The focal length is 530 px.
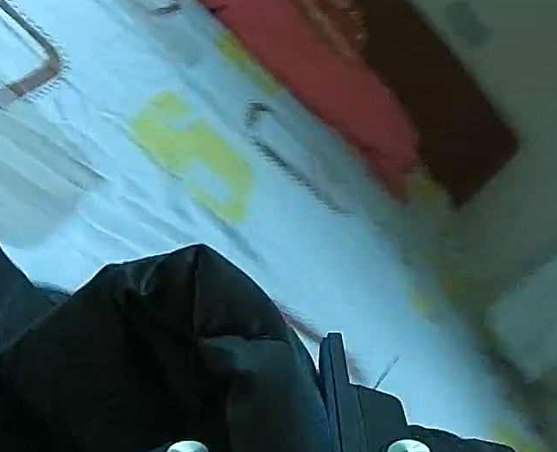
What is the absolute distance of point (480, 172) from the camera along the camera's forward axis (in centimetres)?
177.4

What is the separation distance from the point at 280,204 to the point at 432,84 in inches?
44.41

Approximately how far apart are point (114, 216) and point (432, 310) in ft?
2.28

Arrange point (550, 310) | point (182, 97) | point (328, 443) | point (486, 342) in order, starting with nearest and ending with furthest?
point (328, 443), point (182, 97), point (550, 310), point (486, 342)

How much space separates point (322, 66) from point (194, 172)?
723mm

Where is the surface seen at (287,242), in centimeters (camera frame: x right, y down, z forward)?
(1.2, 2.1, 67.8)

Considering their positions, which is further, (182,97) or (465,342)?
(465,342)

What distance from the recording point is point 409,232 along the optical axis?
1195 mm

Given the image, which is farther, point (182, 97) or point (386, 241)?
point (386, 241)

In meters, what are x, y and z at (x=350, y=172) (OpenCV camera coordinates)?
(0.152, -0.113, 1.122)

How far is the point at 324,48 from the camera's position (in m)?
1.24

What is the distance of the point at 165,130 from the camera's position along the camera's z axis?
2.020 feet

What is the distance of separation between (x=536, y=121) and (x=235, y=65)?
1.30 metres

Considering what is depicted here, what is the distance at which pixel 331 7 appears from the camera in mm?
1253

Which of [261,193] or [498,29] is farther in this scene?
[498,29]

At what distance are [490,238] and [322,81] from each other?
789 millimetres

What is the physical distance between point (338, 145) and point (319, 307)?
0.63 metres

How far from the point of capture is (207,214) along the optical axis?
22.36 inches

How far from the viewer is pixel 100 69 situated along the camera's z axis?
0.58 metres

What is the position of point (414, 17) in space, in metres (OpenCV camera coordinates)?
(0.430, -0.663, 1.558)

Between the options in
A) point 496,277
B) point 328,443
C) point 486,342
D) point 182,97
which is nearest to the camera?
point 328,443

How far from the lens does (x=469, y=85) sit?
1.66 m

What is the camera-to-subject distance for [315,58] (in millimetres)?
1216
